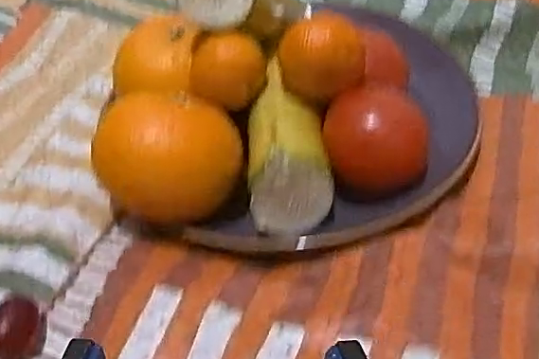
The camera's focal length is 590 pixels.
- Reading the image from its right edge, does the red fruit at 371,129 come later than the yellow fruit at 167,154?
- No
- Looking through the camera, which side of the yellow fruit at 167,154 does the red fruit at 371,129 not sit on, left or right?
- Left
- If x were measured rightward from the left edge, which of the dark purple plate at 440,85 and the image centre would have the higher x, the centre or the object?
- The object
